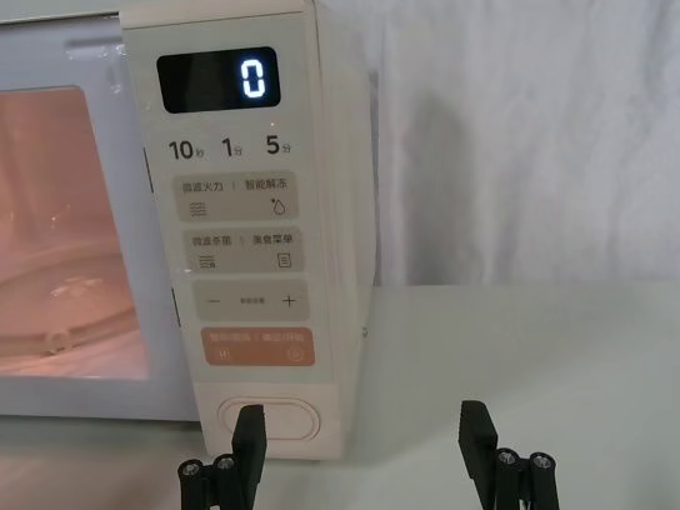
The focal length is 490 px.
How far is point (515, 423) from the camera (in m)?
0.317
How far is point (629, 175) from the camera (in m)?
0.524
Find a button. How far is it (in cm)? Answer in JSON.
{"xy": [291, 419], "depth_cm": 26.8}
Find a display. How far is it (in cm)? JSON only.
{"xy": [230, 79], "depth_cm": 20.6}
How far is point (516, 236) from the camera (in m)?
0.562
